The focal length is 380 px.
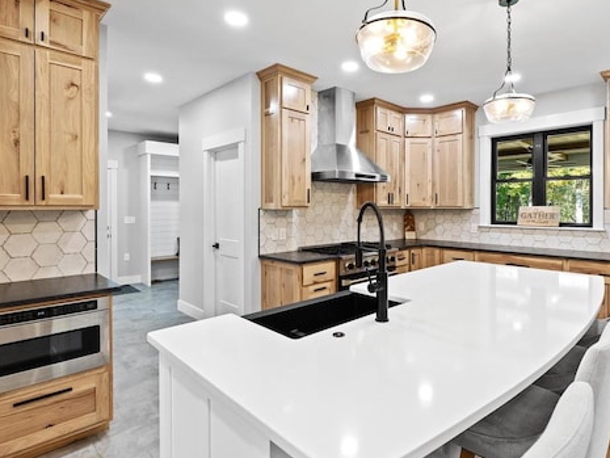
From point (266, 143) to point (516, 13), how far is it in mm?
2421

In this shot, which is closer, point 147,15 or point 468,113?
point 147,15

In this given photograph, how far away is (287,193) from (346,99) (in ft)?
4.73

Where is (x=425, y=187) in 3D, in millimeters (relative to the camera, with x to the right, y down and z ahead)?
(1655, -574, 4976)

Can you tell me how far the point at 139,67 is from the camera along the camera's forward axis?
3842mm

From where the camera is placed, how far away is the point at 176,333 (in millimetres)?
1553

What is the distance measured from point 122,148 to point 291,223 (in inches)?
174

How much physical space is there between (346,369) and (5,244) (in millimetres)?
2469

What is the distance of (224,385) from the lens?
43.0 inches

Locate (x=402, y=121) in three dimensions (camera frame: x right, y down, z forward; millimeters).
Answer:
(1338, -1471, 4987)

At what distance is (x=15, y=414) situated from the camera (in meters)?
2.28

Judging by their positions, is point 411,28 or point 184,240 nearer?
point 411,28

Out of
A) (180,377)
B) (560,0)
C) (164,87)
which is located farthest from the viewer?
(164,87)

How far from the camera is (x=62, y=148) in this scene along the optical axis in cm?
254

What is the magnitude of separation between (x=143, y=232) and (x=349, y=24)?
5.54m

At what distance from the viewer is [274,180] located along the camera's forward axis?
3752 millimetres

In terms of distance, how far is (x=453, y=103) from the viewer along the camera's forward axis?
471 cm

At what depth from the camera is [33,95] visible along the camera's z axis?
2.43 m

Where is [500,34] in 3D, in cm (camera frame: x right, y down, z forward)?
(155, -153, 276)

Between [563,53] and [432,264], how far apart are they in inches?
108

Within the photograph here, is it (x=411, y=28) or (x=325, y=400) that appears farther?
(x=411, y=28)

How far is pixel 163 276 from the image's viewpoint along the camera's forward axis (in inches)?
301

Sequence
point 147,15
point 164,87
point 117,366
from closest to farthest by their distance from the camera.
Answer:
point 147,15 → point 117,366 → point 164,87
